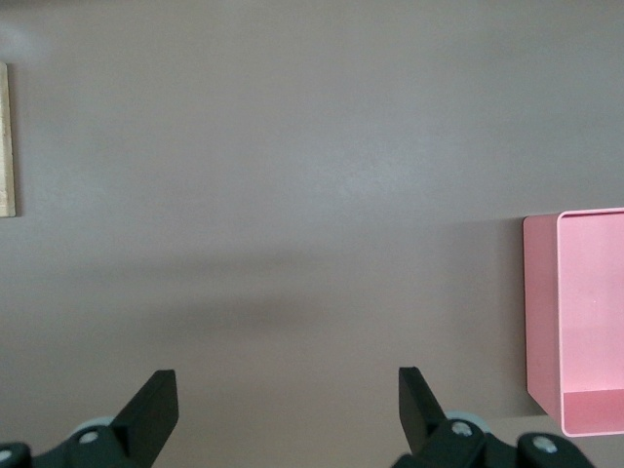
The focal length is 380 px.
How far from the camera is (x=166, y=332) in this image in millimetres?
613

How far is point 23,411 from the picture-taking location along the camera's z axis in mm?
620

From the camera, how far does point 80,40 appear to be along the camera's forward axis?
57.9 cm

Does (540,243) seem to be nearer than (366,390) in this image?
Yes

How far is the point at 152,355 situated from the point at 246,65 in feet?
1.603

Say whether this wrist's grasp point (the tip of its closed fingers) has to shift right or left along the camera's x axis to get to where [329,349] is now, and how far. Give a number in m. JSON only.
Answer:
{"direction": "right", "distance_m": 0.035}

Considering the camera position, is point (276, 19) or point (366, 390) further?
point (366, 390)

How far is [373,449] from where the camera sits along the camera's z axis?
63.1cm

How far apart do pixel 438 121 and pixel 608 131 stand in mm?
275

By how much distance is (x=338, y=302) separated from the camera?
613mm

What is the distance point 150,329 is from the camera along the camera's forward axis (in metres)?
0.613

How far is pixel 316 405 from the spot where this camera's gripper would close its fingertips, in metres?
0.511

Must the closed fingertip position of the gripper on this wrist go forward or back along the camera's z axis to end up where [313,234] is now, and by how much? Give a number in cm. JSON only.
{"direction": "forward", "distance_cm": 44.1}

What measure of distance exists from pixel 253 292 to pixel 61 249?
31.5 cm

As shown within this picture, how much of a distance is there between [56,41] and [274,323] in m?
0.556

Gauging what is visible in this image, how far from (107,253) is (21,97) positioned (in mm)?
274

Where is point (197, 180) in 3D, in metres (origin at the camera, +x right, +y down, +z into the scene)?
(-0.185, -0.087, 0.596)

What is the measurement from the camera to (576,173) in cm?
60.1

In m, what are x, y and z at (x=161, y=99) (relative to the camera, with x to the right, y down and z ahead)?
(-0.239, -0.212, 0.587)

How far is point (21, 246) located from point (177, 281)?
25.5 cm

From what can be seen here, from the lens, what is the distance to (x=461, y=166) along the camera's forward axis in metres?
0.598

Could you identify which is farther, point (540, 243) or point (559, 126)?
point (559, 126)

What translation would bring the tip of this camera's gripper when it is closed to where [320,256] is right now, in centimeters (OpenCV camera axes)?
(2.0, -2.5, 44.3)

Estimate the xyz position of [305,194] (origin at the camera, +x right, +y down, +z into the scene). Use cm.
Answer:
(-1.4, -6.5, 60.0)

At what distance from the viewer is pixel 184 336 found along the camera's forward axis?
61.4 cm
